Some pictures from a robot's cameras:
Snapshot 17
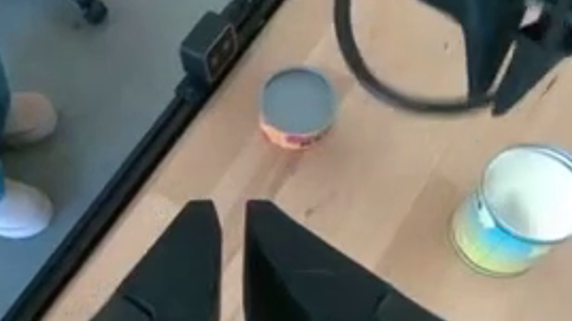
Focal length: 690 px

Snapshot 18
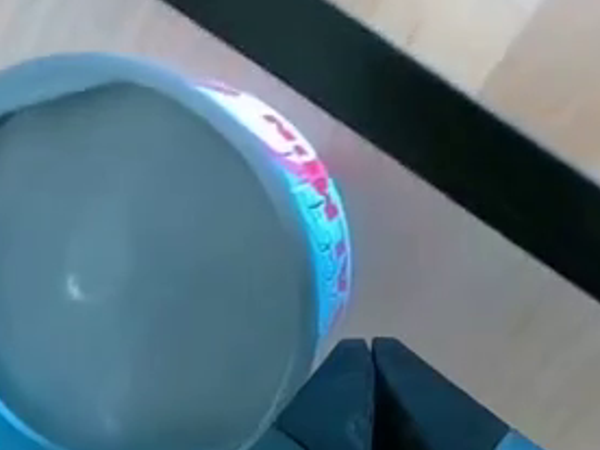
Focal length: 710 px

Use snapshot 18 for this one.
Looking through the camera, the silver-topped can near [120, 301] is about 11.5 cm away.
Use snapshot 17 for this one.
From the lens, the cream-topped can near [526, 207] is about 48.2 cm away.
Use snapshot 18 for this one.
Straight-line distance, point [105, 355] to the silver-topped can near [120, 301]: 1.0 cm.
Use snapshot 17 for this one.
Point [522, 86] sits 42.1 cm from the camera.
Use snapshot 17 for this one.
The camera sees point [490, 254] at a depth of 52.8 cm.
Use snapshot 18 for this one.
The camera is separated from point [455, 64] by 25.1 cm.
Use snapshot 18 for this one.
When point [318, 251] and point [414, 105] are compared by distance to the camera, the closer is point [414, 105].
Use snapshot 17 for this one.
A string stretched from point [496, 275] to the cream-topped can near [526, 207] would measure 9.8 cm.
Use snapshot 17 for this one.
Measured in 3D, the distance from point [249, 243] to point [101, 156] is 143.0 cm.
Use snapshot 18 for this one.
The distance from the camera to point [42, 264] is 11.6 cm.
